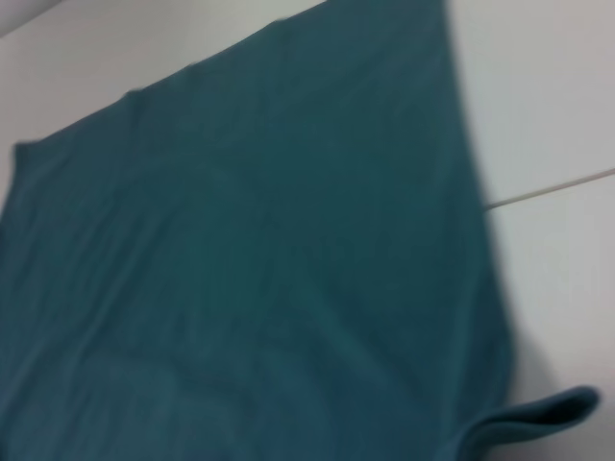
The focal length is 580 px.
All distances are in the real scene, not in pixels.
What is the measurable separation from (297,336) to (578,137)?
0.216 meters

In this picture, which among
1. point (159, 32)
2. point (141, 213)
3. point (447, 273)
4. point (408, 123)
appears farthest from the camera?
point (159, 32)

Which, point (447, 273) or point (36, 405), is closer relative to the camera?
point (447, 273)

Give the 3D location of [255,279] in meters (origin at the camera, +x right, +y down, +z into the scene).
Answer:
(-0.043, 0.034, 0.431)

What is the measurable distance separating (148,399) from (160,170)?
8.91 inches

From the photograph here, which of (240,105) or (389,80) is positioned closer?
(389,80)

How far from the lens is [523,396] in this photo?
301 millimetres

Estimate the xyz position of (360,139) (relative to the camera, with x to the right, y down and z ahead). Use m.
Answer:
(0.037, -0.072, 0.449)

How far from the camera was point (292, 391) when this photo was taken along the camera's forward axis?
0.367 m

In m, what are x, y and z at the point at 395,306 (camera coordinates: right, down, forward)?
(0.051, 0.046, 0.361)

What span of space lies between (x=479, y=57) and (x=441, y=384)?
245 millimetres

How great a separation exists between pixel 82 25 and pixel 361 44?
0.505 meters

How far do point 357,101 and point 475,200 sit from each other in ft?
0.483

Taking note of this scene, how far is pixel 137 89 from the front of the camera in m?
0.656

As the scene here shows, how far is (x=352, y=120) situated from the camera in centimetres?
46.3

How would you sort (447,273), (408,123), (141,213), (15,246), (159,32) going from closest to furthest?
(447,273)
(408,123)
(141,213)
(15,246)
(159,32)

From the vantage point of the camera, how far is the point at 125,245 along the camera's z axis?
0.529 m

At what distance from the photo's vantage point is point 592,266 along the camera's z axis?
317mm

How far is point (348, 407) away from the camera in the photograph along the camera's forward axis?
0.343 metres

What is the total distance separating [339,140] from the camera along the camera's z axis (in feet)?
1.508

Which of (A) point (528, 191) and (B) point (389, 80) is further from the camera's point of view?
(B) point (389, 80)

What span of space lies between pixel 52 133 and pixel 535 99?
0.560 m

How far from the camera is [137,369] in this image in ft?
1.460
